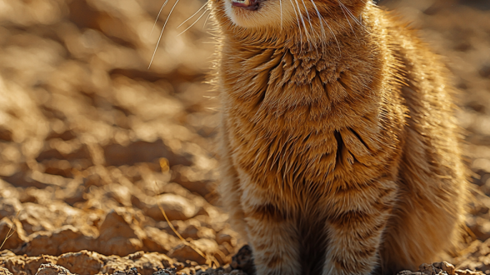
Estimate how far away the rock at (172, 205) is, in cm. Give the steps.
Edges: (145, 208), (198, 208)
True size ≈ 33.5 cm
Size in the image = 198 - 145 = 53 px
Focal length ≈ 530 px
Distance from the camera = focal length * true size / size in the image = 530 * 33.5 / 53 = 335.0 cm
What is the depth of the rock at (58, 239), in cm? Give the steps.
Edges: (21, 249), (95, 238)
True size ≈ 38.2 cm
Size in the image = sqrt((95 - 21)^2 + (249 - 238)^2) = 75 px
Distance from the camera = focal length * true size / size in the image = 530 * 38.2 / 75 = 269.9 cm
